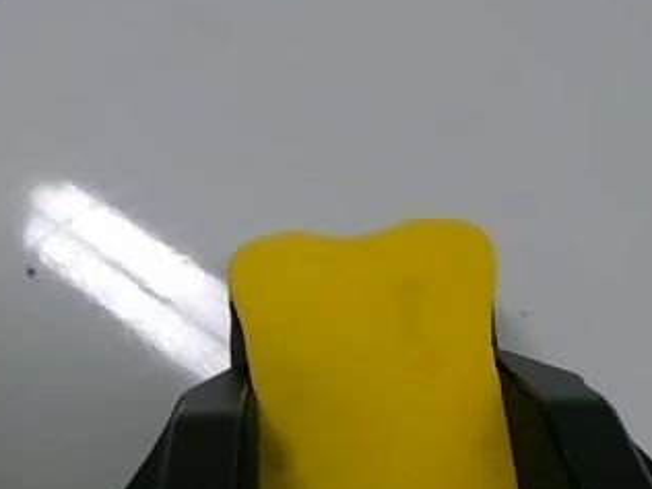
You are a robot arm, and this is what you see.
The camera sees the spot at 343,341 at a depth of 96 millimetres.
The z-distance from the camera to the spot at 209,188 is 140 millimetres.
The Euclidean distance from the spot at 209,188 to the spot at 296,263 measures 40 millimetres.
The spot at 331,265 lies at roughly 104 millimetres from the camera.
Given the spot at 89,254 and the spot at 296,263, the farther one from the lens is the spot at 89,254.
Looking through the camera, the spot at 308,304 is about 100 millimetres away.
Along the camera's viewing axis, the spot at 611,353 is 118 millimetres out.
